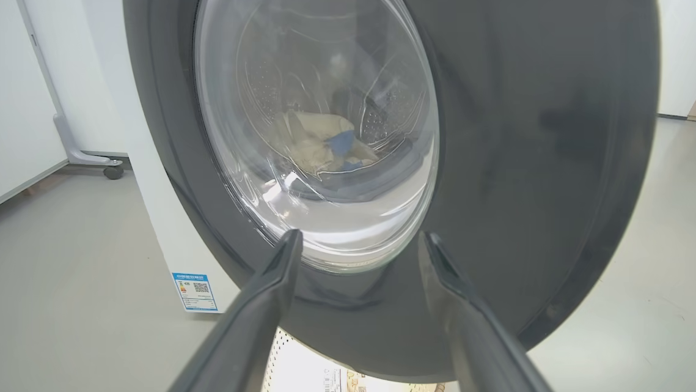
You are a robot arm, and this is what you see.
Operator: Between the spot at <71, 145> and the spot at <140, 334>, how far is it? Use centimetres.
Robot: approx. 90.6cm
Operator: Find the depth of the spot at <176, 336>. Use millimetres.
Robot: approx. 606mm
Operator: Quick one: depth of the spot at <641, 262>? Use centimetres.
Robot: approx. 84.8cm
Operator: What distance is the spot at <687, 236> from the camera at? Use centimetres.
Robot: approx. 97.6cm
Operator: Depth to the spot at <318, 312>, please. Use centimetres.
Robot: approx. 30.6cm
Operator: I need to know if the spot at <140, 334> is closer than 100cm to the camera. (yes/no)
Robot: yes
